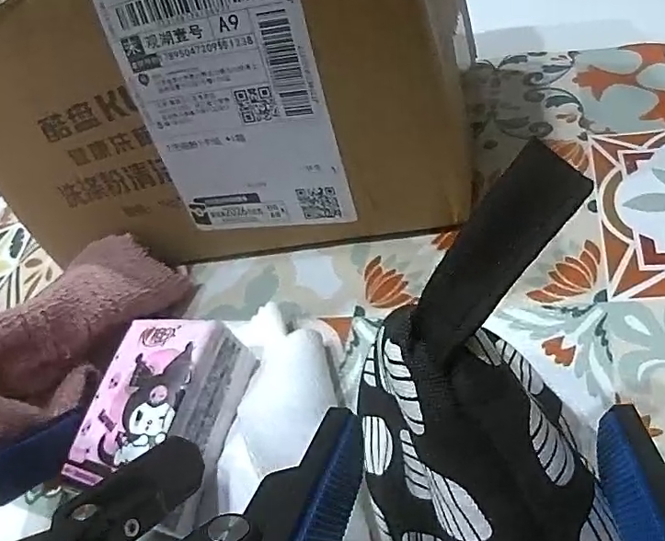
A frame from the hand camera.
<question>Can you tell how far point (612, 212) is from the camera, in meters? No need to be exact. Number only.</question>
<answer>0.20</answer>
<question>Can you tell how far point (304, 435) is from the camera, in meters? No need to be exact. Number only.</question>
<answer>0.16</answer>
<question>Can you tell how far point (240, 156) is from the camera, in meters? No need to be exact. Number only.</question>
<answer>0.21</answer>
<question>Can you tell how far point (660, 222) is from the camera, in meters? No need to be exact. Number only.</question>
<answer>0.18</answer>
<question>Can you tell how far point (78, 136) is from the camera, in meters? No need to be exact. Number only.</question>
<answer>0.22</answer>
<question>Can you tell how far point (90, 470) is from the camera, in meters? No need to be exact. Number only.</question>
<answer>0.17</answer>
